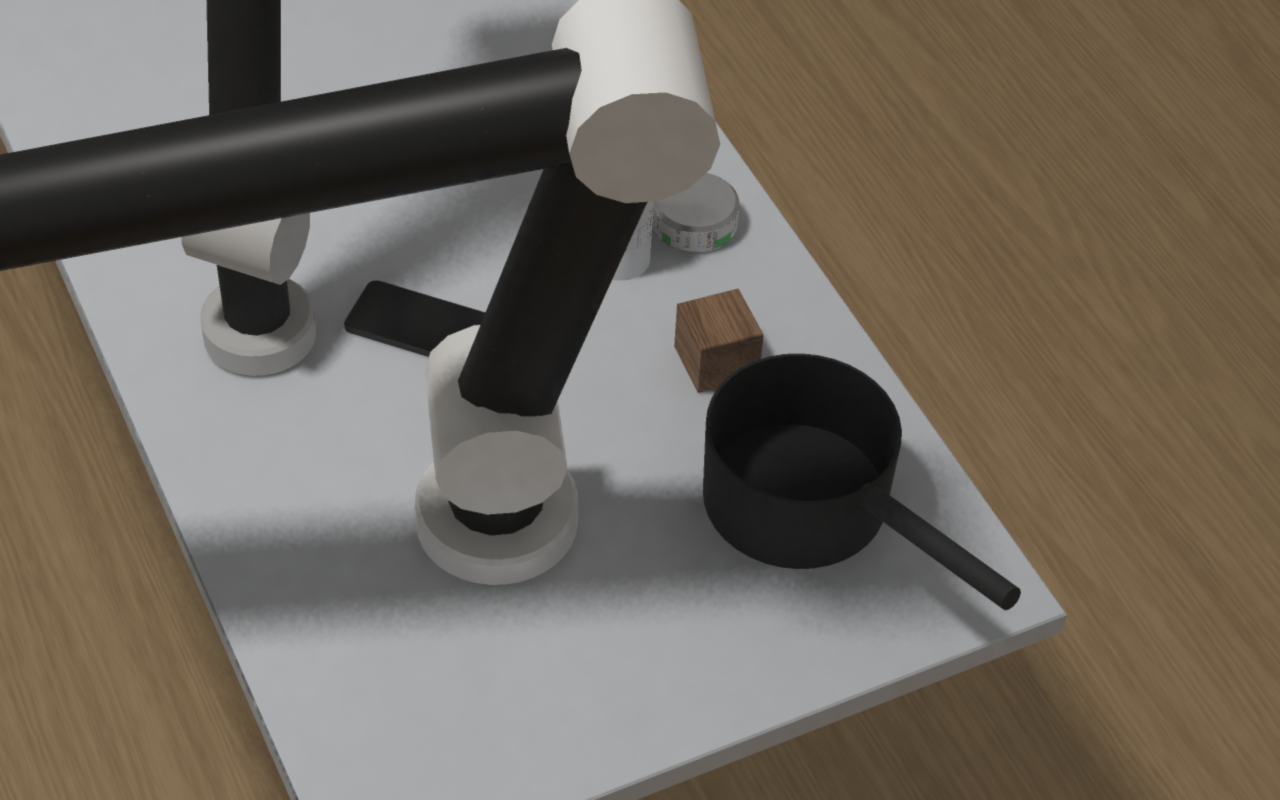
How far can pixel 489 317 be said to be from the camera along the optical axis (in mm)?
1925

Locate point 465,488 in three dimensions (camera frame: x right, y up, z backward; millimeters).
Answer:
(-144, -73, -1998)

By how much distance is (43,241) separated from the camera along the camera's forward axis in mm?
1748

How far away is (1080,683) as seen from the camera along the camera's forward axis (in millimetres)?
2857

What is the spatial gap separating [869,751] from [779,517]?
802 millimetres

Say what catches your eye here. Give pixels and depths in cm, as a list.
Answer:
- can (698, 216): 234.0 cm
- cube (716, 337): 220.3 cm

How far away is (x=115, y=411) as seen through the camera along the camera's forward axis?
307.9cm

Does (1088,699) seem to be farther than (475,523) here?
Yes

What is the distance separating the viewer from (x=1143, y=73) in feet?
11.706

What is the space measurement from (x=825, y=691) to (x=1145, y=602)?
101.8 centimetres

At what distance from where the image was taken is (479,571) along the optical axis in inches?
81.54

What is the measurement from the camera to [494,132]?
173.2 centimetres

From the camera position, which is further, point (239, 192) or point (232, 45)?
point (232, 45)

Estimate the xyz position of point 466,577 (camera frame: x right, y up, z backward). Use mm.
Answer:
(-149, -153, -2083)

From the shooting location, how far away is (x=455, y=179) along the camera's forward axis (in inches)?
69.21

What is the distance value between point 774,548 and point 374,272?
50.5 centimetres

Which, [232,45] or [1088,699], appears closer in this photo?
[232,45]

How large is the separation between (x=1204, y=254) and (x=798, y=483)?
1350mm
